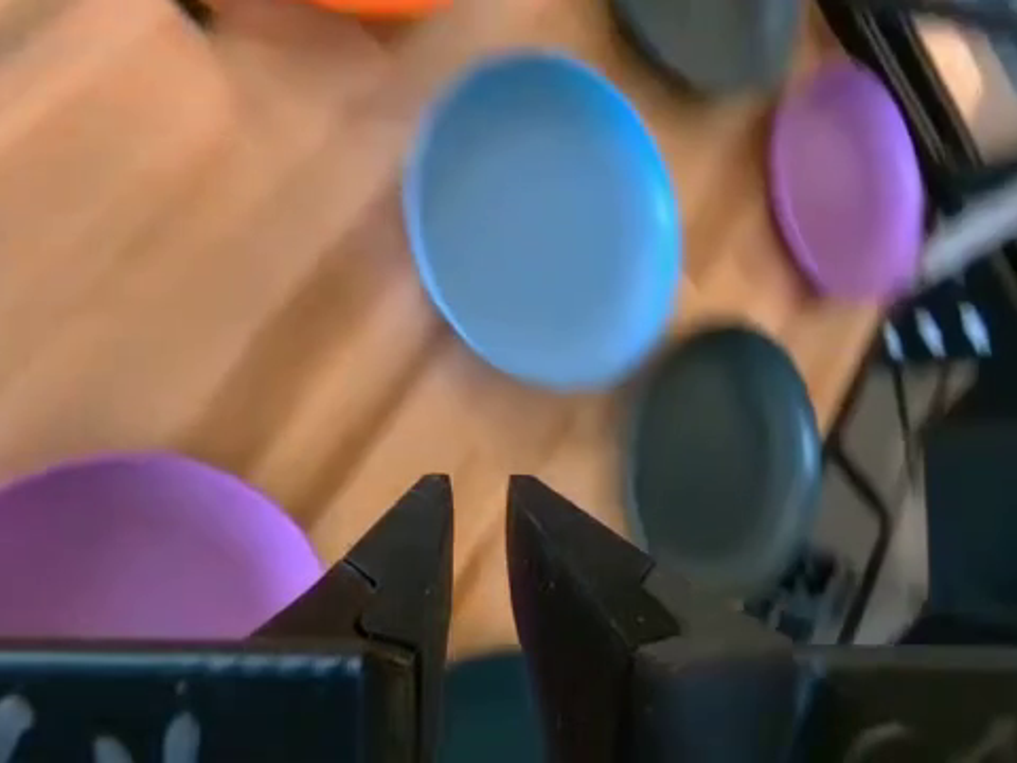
1. Quick one: is the light blue plate @ (539, 193) under 5 inches wide? (yes/no)
no
2. The light blue plate @ (539, 193) or the purple plate @ (846, 183), farther from camera?
the purple plate
